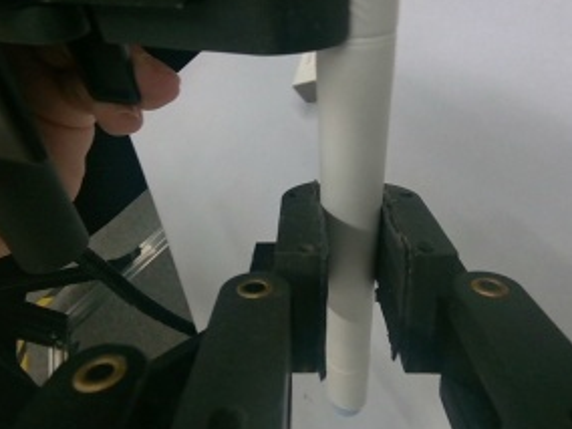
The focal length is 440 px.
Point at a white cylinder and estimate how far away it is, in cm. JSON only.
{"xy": [353, 65], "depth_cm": 6.8}
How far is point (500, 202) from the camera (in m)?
0.174
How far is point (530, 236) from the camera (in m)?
0.162
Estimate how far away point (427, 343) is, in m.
0.078
